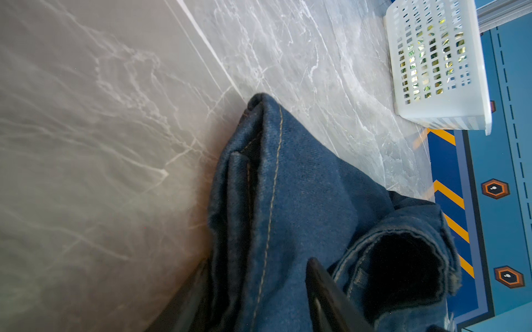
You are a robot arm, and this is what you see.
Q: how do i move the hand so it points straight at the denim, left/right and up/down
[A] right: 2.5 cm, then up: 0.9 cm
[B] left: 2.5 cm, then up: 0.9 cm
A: [A]
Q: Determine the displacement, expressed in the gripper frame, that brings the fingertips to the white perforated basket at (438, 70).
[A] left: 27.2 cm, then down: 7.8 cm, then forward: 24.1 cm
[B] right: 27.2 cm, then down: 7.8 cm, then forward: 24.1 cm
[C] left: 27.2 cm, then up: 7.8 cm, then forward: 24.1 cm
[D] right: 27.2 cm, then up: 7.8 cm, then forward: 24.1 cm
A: [D]
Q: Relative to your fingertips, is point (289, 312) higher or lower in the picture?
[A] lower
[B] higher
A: [A]
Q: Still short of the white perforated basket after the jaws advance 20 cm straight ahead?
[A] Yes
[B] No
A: [A]
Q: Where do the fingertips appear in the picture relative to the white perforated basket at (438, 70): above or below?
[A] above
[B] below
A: [B]
